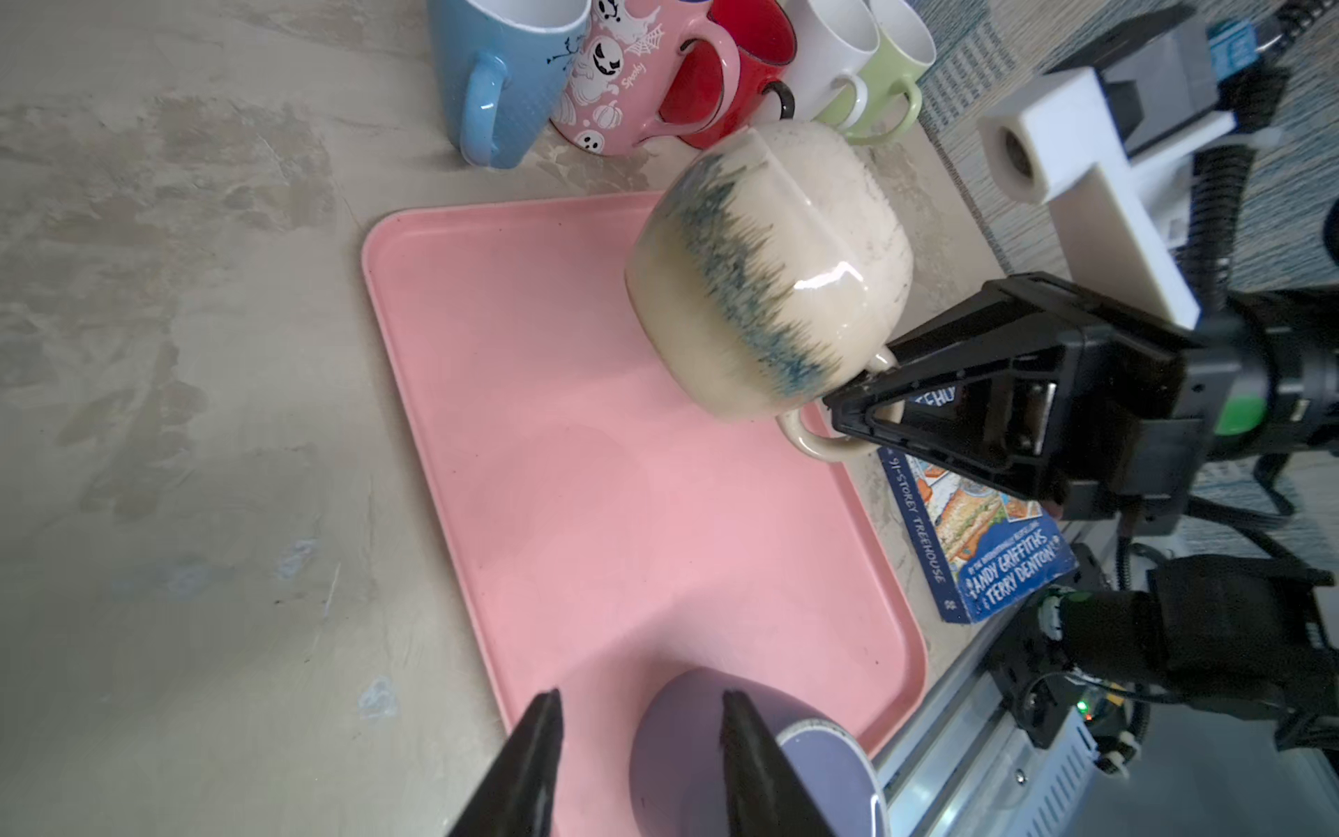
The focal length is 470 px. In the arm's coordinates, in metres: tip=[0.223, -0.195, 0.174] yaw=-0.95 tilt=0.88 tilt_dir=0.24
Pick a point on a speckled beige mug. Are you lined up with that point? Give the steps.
Speckled beige mug: pixel (769, 266)
Spot straight below the gripper: (504, 616)
Offset right in the image ≈ 0.048 m
Offset up in the image ≈ 0.106 m
Image right, in the arm's axes = (cos(yaw), sin(yaw)) = (cos(-0.95), sin(-0.95)) = (0.582, -0.813)
Image up, in the arm's axes = (-sin(yaw), cos(yaw)) = (0.813, 0.582)
Move = offset right × image right + offset up × image up = 0.048 × (0.582, -0.813) + 0.106 × (0.813, 0.582) = (0.114, 0.023) m
Goal = tip + move = (0.223, -0.195) + (0.114, 0.023) = (0.337, -0.172) m
Distance to move = √(0.114² + 0.023²) = 0.116 m
Lined up (within 0.02 m)? 0.116 ≥ 0.02, so no
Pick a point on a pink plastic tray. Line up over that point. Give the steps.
Pink plastic tray: pixel (653, 542)
Spot straight below the gripper: (504, 616)
Offset right in the image ≈ 0.083 m
Offset up in the image ≈ 0.035 m
Image right, in the arm's axes = (cos(yaw), sin(yaw)) = (cos(-0.95), sin(-0.95)) = (0.582, -0.813)
Image up, in the arm's axes = (-sin(yaw), cos(yaw)) = (0.813, 0.582)
Move = offset right × image right + offset up × image up = 0.083 × (0.582, -0.813) + 0.035 × (0.813, 0.582) = (0.077, -0.047) m
Goal = tip + move = (0.223, -0.195) + (0.077, -0.047) = (0.300, -0.242) m
Distance to move = √(0.077² + (-0.047)²) = 0.090 m
Lined up to begin with (within 0.02 m)? 0.090 ≥ 0.02, so no
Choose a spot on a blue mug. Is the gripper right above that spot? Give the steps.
Blue mug: pixel (504, 44)
Spot straight below the gripper: (504, 616)
Offset right in the image ≈ -0.033 m
Offset up in the image ≈ 0.249 m
Image right, in the arm's axes = (cos(yaw), sin(yaw)) = (cos(-0.95), sin(-0.95)) = (0.582, -0.813)
Image up, in the arm's axes = (-sin(yaw), cos(yaw)) = (0.813, 0.582)
Move = offset right × image right + offset up × image up = -0.033 × (0.582, -0.813) + 0.249 × (0.813, 0.582) = (0.183, 0.172) m
Goal = tip + move = (0.223, -0.195) + (0.183, 0.172) = (0.406, -0.023) m
Distance to move = √(0.183² + 0.172²) = 0.251 m
Lined up (within 0.02 m)? 0.251 ≥ 0.02, so no
